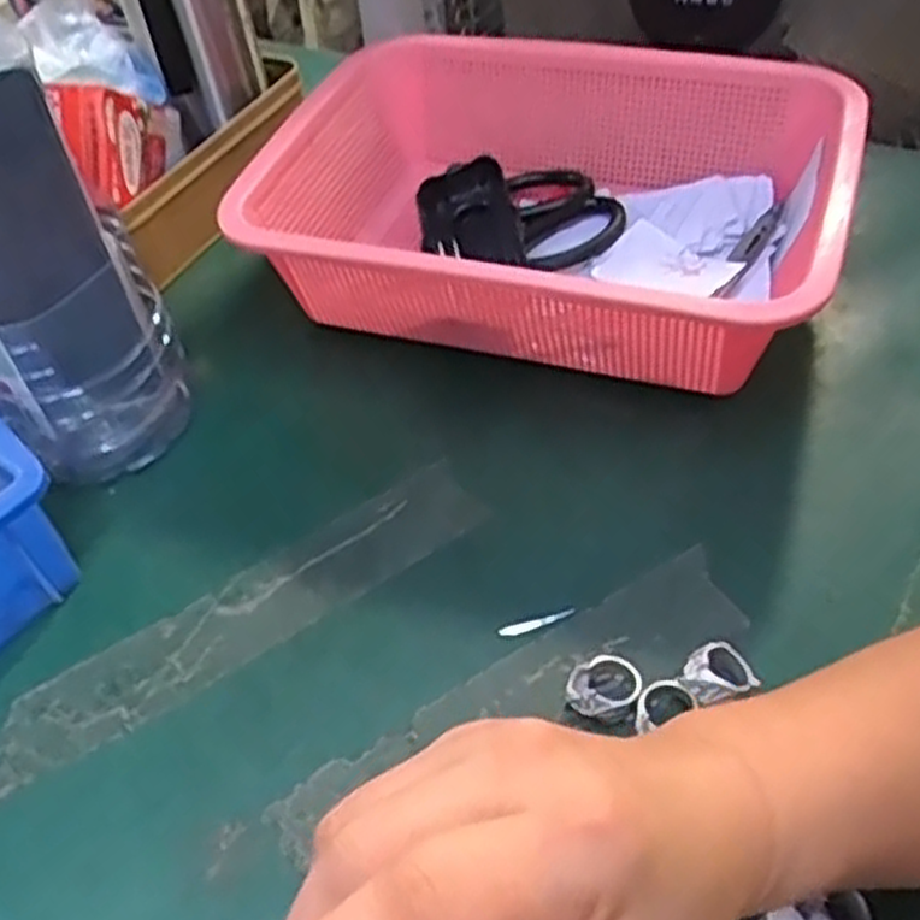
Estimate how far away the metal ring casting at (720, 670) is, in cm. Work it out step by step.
Opposite edges: (690, 694), (745, 658)
True size: about 2.5 cm
Apparent size = sqrt((745 - 690)^2 + (694 - 658)^2) = 66 px
Focal length: about 940 px
Depth = focal length * true size / apparent size = 940 * 2.5 / 66 = 35.6 cm
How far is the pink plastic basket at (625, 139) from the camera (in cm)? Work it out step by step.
Opposite edges: (255, 155), (846, 253)
True size: about 33.0 cm
Apparent size = sqrt((846 - 255)^2 + (253 - 155)^2) = 599 px
Depth = focal length * true size / apparent size = 940 * 33.0 / 599 = 51.8 cm
